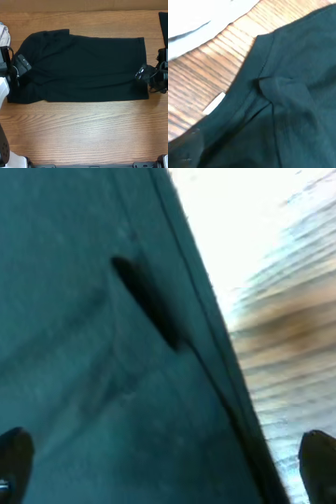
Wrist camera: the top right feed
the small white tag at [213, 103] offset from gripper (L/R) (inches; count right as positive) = -2.4
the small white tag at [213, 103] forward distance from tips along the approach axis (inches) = 2.3
